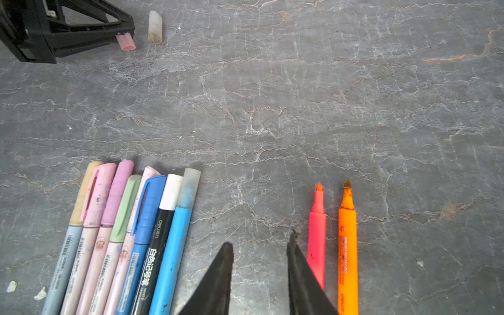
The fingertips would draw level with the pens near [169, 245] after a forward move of 45mm.
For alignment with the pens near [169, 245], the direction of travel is left.
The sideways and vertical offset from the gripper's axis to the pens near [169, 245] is 79mm left and 52mm down.
